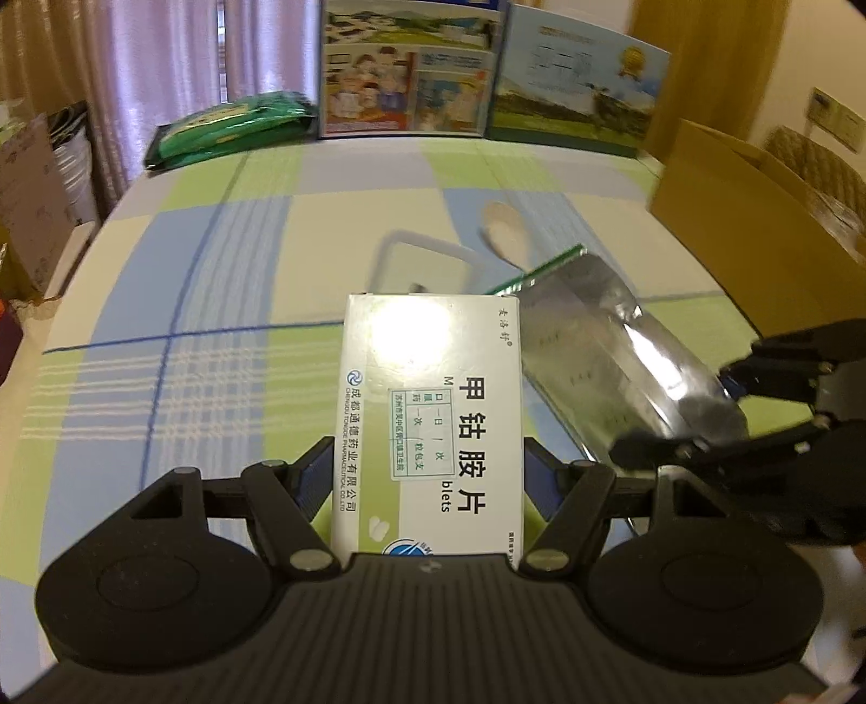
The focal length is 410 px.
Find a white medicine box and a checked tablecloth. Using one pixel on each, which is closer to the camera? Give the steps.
White medicine box: pixel (433, 411), depth ~ 14.4 cm
Checked tablecloth: pixel (216, 260), depth ~ 28.6 cm
Compare the depths: 14.4 < 28.6
Answer: white medicine box
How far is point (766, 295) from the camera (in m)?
0.286
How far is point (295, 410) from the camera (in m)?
0.213
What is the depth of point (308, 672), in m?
0.036
